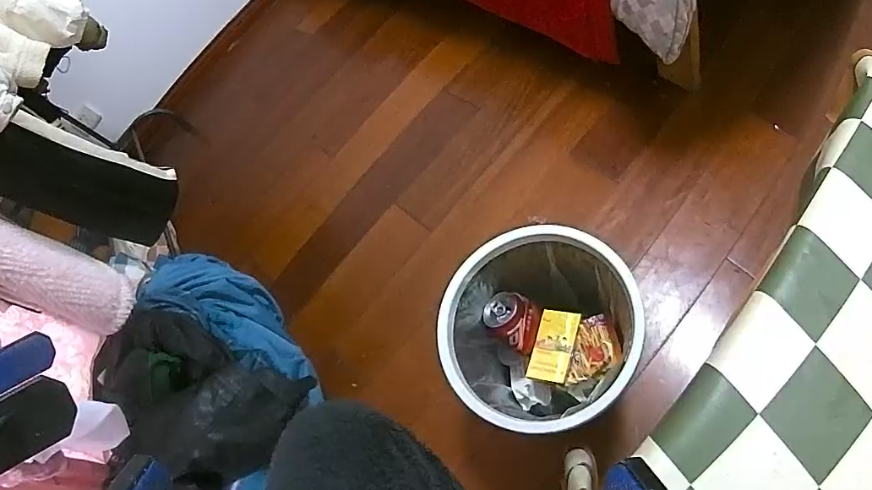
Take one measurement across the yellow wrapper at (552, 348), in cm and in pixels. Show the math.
Physical span ≈ 9.7 cm
Endpoints: (544, 380), (562, 311)
Span in pixels = √((562 - 544)² + (380 - 311)²) = 71 px
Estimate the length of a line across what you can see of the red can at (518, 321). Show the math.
Physical span ≈ 8.0 cm
Endpoints: (489, 300), (535, 334)
Span in pixels = √((535 - 489)² + (334 - 300)²) = 57 px
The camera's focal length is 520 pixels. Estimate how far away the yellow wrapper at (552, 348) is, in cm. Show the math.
Depth = focal length · physical span / span in pixels = 520 · 9.7 / 71 = 71.0 cm
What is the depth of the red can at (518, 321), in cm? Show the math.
Depth = focal length · physical span / span in pixels = 520 · 8.0 / 57 = 73.0 cm
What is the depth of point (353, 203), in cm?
116.0
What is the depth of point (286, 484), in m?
0.443
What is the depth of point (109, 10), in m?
1.355
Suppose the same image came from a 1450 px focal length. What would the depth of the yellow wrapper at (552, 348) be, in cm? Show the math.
Depth = focal length · physical span / span in pixels = 1450 · 9.7 / 71 = 198.1 cm
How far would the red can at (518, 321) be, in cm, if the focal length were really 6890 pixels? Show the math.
Depth = focal length · physical span / span in pixels = 6890 · 8.0 / 57 = 967.0 cm
